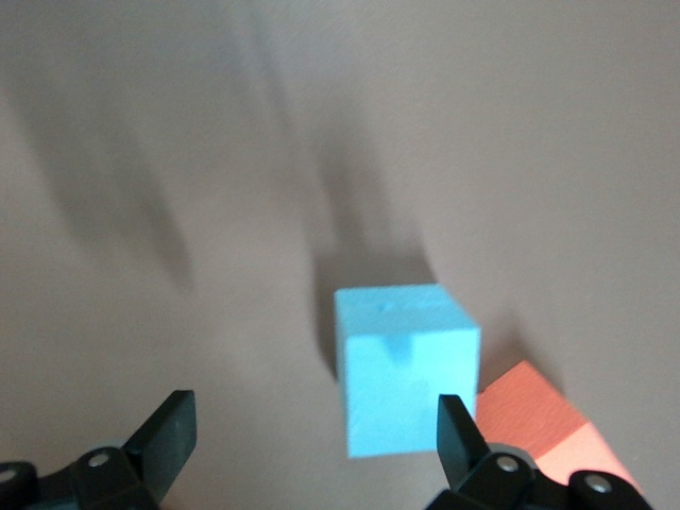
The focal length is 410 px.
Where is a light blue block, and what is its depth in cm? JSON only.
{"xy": [407, 342], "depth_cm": 17.5}
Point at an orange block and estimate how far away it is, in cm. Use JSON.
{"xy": [523, 413], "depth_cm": 22.3}
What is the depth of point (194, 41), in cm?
18.8
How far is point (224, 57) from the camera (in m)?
0.191
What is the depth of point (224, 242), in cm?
21.4
